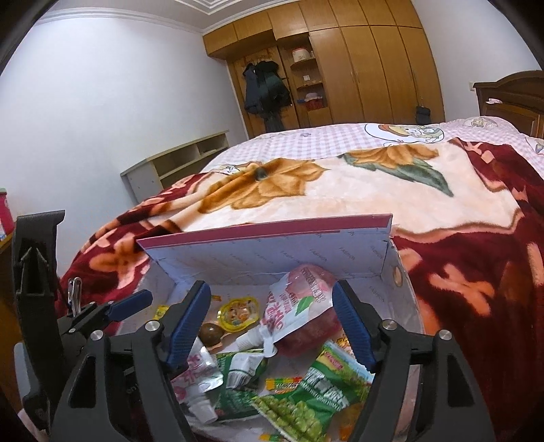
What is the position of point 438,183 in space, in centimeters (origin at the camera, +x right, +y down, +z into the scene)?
(36.2, -10.0, 34.3)

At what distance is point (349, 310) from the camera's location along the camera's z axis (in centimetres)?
8.8

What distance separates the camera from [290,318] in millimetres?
144

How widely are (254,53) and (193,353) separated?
11.901 feet

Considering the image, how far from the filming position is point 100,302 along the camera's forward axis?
26.2 cm

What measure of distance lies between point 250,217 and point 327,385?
0.348 metres

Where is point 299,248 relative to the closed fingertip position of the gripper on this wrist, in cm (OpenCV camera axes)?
(2.2, -1.9, 5.6)

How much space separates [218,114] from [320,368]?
2.989m

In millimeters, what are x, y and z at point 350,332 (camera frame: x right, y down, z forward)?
(35, 47, 82)

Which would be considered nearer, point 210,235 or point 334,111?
point 210,235

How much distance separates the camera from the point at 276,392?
120 mm

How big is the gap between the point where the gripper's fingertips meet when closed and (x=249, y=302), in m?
0.083

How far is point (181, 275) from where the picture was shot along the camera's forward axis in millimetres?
257

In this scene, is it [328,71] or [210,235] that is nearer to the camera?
[210,235]

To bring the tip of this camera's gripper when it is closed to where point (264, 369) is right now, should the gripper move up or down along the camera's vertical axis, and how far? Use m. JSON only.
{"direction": "down", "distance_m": 0.077}

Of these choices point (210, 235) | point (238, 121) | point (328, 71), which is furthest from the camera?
point (238, 121)

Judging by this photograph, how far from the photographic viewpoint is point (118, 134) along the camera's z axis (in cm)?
119.8

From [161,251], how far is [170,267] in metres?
0.032

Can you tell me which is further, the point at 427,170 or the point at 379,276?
the point at 427,170

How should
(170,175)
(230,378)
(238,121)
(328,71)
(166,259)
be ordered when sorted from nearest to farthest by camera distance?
(230,378)
(166,259)
(170,175)
(328,71)
(238,121)

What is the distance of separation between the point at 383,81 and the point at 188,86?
2.339 metres

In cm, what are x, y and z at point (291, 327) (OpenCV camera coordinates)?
(1.3, 7.0, 13.7)

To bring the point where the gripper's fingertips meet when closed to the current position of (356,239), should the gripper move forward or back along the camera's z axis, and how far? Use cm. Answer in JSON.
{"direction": "forward", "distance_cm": 3.4}

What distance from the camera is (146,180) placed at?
1245mm

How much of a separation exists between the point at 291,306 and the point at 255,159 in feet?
2.416

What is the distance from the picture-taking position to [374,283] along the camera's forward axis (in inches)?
7.58

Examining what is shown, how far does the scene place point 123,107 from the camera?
118.8 centimetres
